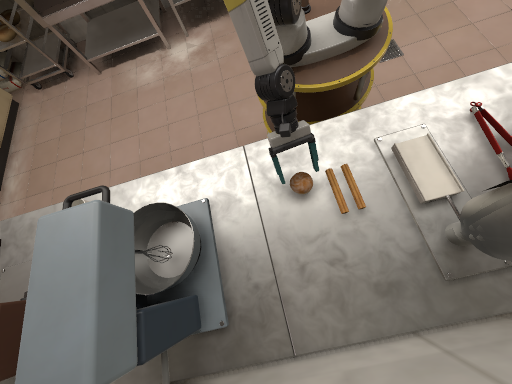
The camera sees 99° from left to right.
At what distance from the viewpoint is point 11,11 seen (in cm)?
223.1

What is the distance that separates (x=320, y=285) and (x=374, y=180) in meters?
0.356

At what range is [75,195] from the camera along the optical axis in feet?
1.451

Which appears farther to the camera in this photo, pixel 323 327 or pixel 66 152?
pixel 66 152

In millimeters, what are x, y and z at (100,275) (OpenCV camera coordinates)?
(-251, 135, 352)

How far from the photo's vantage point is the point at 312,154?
0.624m

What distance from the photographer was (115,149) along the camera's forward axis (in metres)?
2.093

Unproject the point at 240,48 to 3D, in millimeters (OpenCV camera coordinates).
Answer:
(-158, -1459, 2215)

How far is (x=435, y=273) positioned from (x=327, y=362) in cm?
35.9

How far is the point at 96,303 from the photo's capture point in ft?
1.091

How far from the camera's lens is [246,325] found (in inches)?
24.03

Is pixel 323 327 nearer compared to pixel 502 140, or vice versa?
pixel 323 327

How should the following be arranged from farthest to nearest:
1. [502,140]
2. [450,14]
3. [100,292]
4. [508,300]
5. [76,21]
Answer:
[76,21], [450,14], [502,140], [508,300], [100,292]

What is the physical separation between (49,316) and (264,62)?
1.927ft

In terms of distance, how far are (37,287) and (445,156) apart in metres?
1.007

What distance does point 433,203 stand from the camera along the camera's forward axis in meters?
0.609

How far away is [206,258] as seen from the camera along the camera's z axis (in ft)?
2.199

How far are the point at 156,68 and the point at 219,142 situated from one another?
1271 millimetres

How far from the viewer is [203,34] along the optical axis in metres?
2.392

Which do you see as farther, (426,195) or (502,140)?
(502,140)

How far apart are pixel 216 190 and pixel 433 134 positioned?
722 millimetres

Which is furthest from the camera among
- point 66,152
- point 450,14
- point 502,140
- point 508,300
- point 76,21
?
point 76,21

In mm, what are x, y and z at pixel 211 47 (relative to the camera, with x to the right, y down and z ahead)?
(-470, -1526, 2300)
